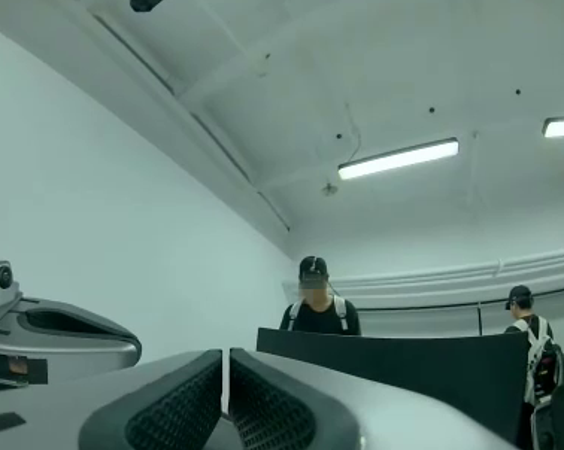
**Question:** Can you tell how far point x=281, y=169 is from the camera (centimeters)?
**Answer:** 308.0 centimeters

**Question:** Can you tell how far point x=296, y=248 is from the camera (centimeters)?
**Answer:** 393.7 centimeters

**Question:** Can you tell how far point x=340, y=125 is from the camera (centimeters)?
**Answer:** 257.3 centimeters

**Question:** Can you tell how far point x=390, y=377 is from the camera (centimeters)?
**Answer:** 40.2 centimeters

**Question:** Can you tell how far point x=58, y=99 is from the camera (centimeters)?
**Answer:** 89.1 centimeters

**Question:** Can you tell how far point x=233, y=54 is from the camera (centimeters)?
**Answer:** 194.8 centimeters

